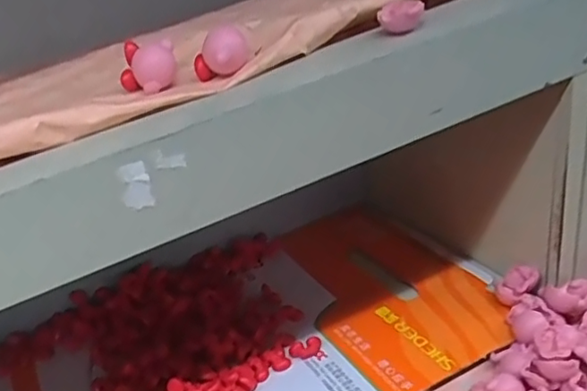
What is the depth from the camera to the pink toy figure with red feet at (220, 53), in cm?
39.4
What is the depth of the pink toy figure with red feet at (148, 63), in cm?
40.3
